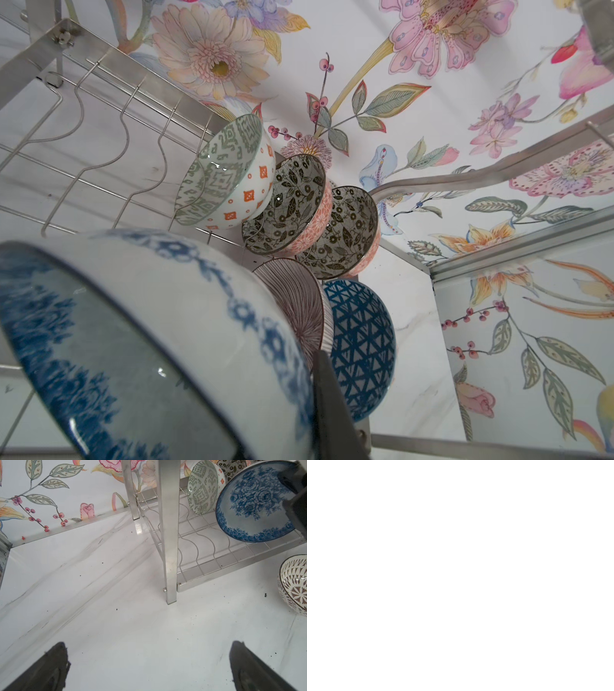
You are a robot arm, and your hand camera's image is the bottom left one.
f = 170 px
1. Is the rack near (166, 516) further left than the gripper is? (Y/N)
N
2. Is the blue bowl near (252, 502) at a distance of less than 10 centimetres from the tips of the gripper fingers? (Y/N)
N
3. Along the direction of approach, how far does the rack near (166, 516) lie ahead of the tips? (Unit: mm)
Around 111 millimetres to go.
